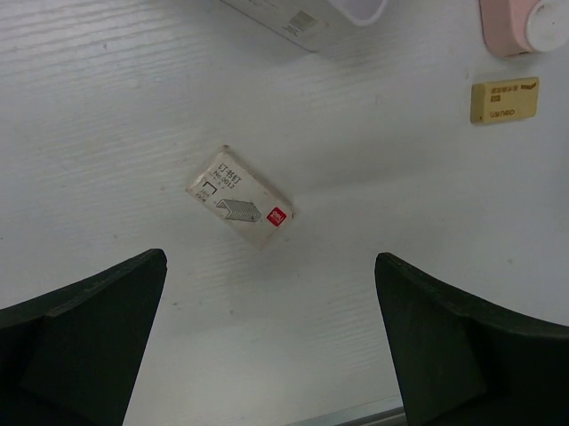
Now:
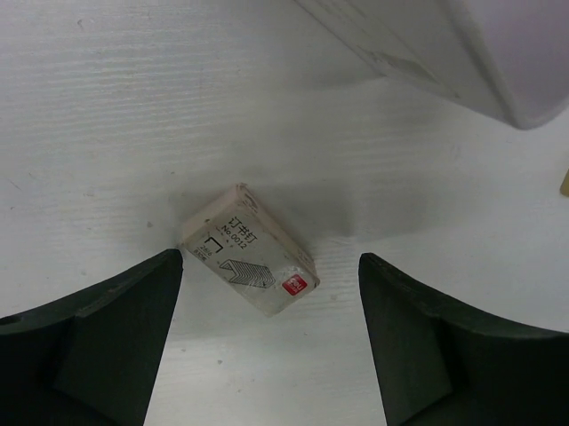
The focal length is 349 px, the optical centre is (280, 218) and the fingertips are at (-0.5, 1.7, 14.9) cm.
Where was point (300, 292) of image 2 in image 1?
[281, 223]
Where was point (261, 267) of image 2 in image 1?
[248, 203]
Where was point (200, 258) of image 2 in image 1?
[201, 201]
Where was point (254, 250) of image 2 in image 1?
[240, 189]
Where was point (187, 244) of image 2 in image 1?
[190, 190]
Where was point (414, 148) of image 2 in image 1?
[348, 103]
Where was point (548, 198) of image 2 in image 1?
[463, 128]
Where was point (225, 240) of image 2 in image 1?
[217, 182]
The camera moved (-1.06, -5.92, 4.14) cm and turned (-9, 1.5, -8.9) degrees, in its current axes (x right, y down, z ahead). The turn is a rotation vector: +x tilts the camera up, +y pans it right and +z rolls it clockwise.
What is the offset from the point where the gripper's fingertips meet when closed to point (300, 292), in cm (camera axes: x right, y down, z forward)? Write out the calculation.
Match in image 1: (281, 223)
Lens distortion: small
Corrected for the turn = (281, 223) rotated by (9, -1.5, 8.9) degrees = (275, 167)
Parallax in y = 167 - 292 = -125 px
Pixels from centre = 167 - 218 = -51 px
Depth = (focal length * move down - pixels from centre * move ahead) / parallax = (349 * (-5.92) - (-51) * 4.14) / (-125) = (-2066.08 - (-211.14)) / (-125) = -1854.94 / (-125) = 14.8 cm
Right of the camera = (x - centre x) * depth / focal length = (300 - 280) * 14.8 / 349 = 0.8 cm
Down from the camera = (y - centre y) * depth / focal length = (292 - 218) * 14.8 / 349 = 3.1 cm
From the fingertips = (right, down, depth) - fingertips = (0.8, 3.1, 14.8) - (-0.5, 1.7, 14.9) = (1.3, 1.4, -0.1) cm
If I closed now, would that point be between the fingertips? yes
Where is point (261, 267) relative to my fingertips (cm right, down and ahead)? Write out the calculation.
Match in image 1: (248, 203)
Lens distortion: small
Corrected for the turn = (248, 203) rotated by (9, -1.5, 8.9) degrees = (245, 142)
Parallax in y = 142 - 267 = -125 px
Pixels from centre = 142 - 218 = -76 px
Depth = (focal length * move down - pixels from centre * move ahead) / parallax = (349 * (-5.92) - (-76) * 4.14) / (-125) = (-2066.08 - (-314.64)) / (-125) = -1751.44 / (-125) = 14.0 cm
Right of the camera = (x - centre x) * depth / focal length = (261 - 280) * 14.0 / 349 = -0.8 cm
Down from the camera = (y - centre y) * depth / focal length = (267 - 218) * 14.0 / 349 = 2.0 cm
From the fingertips = (right, down, depth) - fingertips = (-0.8, 2.0, 14.0) - (-0.5, 1.7, 14.9) = (-0.3, 0.3, -0.9) cm
If I closed now, would that point be between the fingertips? yes
